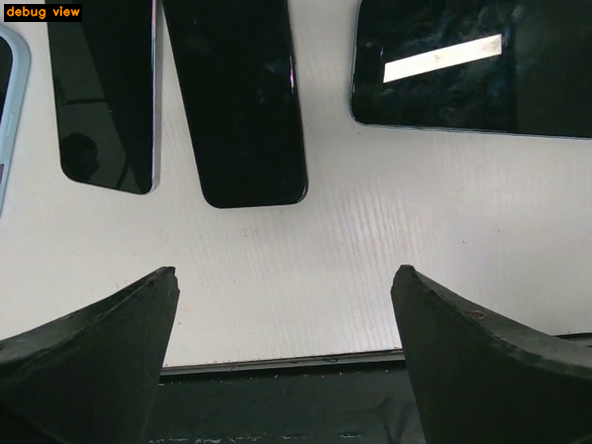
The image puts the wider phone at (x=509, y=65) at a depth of 0.213m.
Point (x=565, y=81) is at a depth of 0.211m.
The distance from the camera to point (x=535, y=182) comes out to 0.239m.
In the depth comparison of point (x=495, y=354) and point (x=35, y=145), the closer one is point (x=495, y=354).
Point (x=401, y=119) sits 0.231m from the camera.
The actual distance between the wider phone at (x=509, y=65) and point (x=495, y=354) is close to 0.190m.
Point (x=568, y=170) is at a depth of 0.233m.
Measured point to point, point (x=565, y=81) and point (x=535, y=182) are 0.058m apart.
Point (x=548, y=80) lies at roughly 0.212m from the camera.
